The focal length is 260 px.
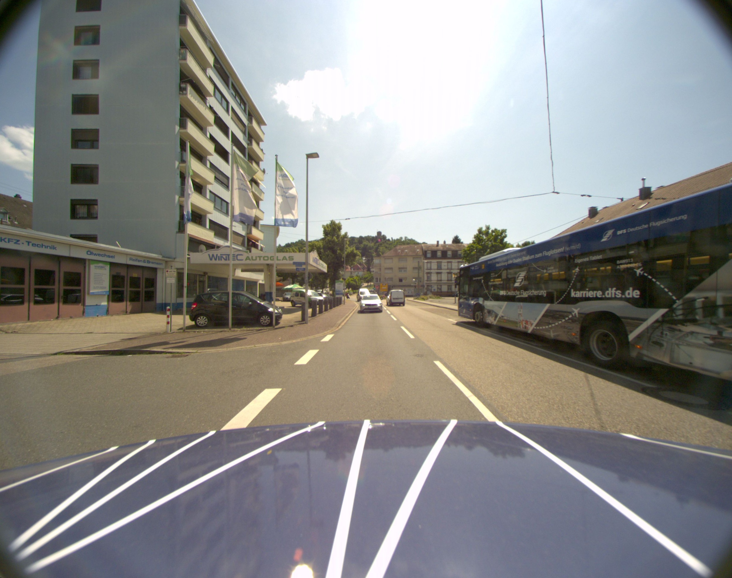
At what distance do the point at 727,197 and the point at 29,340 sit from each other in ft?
59.2

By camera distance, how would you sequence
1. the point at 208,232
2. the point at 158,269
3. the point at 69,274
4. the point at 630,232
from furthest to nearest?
1. the point at 208,232
2. the point at 158,269
3. the point at 69,274
4. the point at 630,232

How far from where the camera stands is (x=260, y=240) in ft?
110

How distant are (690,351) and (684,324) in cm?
38

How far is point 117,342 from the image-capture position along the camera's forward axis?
8.92 metres

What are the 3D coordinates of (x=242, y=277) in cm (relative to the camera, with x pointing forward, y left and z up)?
(2841, 1377, 163)

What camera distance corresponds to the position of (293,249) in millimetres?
64270

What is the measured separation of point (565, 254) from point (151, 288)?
24.4m

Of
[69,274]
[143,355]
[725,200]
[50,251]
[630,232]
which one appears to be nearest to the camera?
[725,200]

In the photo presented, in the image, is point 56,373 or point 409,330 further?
point 409,330

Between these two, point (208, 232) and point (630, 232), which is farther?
point (208, 232)

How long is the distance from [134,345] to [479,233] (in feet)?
146

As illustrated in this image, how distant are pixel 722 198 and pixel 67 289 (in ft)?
72.5

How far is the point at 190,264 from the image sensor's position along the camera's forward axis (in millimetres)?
19203

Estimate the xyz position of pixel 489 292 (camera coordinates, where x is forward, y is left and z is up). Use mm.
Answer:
(10036, -4758, -32)

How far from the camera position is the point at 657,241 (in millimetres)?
4064

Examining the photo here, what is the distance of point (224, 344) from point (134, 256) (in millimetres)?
13152

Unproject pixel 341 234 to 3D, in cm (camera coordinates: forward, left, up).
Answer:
(4455, 451, 992)

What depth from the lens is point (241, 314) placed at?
11.2 m

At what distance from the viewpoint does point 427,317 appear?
16563 mm

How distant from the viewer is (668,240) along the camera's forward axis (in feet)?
12.9

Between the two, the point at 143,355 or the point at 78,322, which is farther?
the point at 78,322

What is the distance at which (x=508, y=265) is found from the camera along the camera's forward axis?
8532 mm
